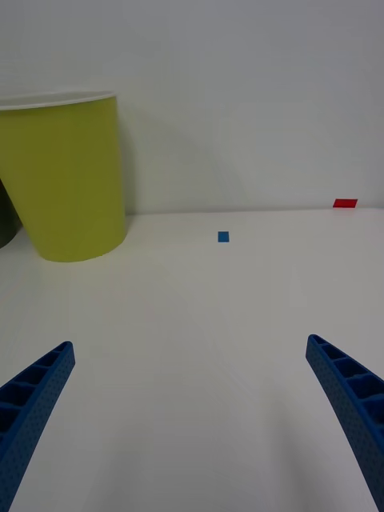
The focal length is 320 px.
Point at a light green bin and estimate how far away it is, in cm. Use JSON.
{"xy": [68, 175], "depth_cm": 41.6}
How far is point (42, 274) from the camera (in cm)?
47.5
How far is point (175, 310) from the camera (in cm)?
39.2
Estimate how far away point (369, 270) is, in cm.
44.6
